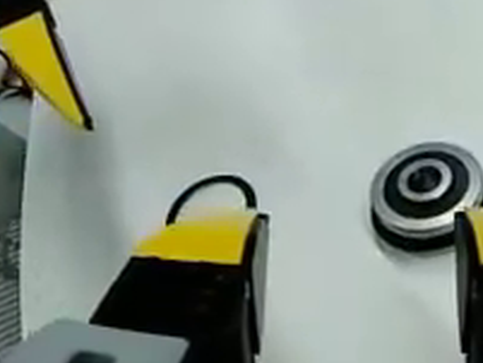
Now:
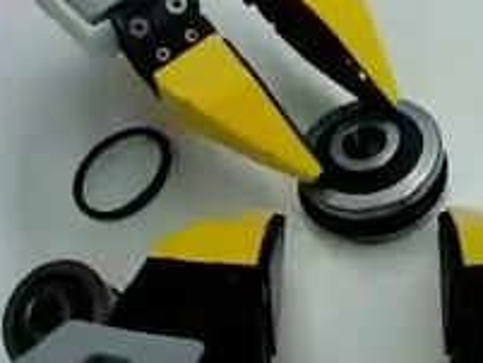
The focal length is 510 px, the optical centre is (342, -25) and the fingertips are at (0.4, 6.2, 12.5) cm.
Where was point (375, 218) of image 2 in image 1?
[430, 235]
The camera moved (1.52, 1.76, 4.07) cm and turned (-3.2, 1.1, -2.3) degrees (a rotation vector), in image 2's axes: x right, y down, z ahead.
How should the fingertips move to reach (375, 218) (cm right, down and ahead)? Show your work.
Match in image 1: (430, 235)
Lens distortion: too large to triangulate
Estimated depth ≈ 12.2 cm
Right of the camera ≈ 0.9 cm
Down from the camera ≈ 6.3 cm
From the fingertips = (right, down, depth) − fingertips = (0.9, 6.3, 12.2) − (0.4, 6.2, 12.5) = (0.5, 0.1, -0.3) cm
If I closed now, would that point be between the fingertips? yes
